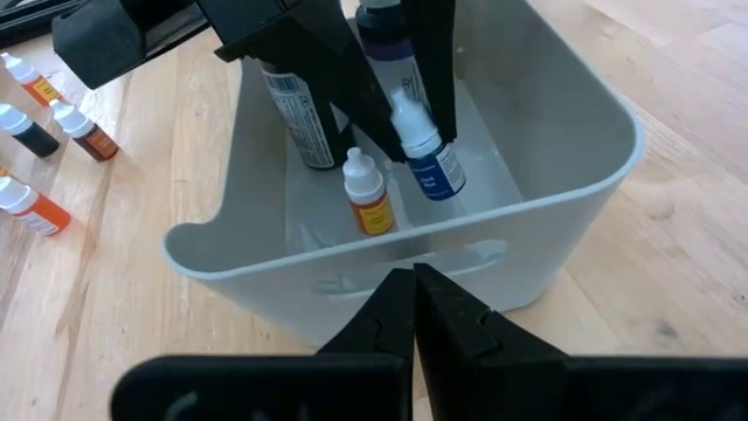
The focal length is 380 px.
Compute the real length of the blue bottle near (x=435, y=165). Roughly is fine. 0.05 m.
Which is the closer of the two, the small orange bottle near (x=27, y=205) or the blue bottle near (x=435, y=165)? The blue bottle.
